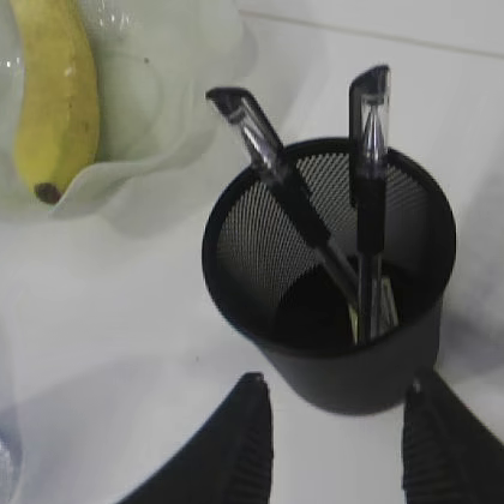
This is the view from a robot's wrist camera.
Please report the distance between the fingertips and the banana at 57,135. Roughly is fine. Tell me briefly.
Measured at the fingertips, my distance to the banana at 57,135 is 25 cm.

